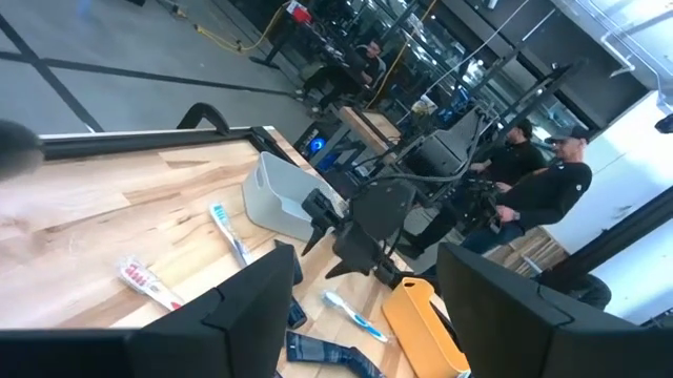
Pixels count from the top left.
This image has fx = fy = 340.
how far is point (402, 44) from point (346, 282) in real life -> 14.7ft
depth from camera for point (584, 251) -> 2.3ft
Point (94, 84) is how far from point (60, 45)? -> 1.1ft
